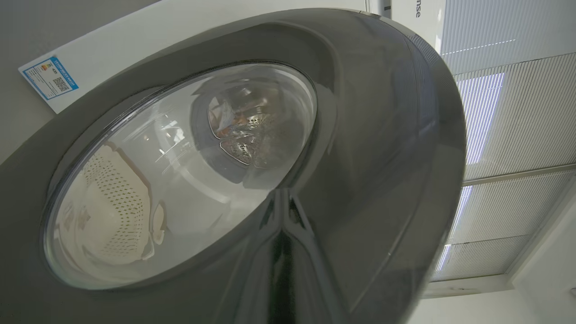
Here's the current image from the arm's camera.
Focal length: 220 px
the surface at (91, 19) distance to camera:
350mm
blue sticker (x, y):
(49, 78)
